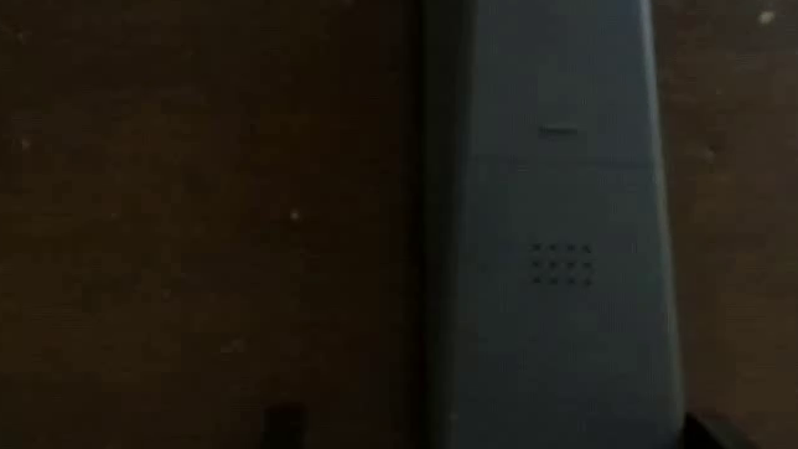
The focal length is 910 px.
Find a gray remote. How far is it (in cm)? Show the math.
Location: (556, 207)
Endpoints: (423, 198), (664, 192)
Size in the image = √((664 − 423)² + (198 − 192)²) = 241 px
Actual size ≈ 4.4 cm
Distance from the camera = focal length × actual size ÷ size in the image = 910 × 4.4 ÷ 241 = 16.6 cm
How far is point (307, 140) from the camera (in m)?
0.184
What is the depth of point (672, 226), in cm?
18.4
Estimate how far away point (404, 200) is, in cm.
18.2
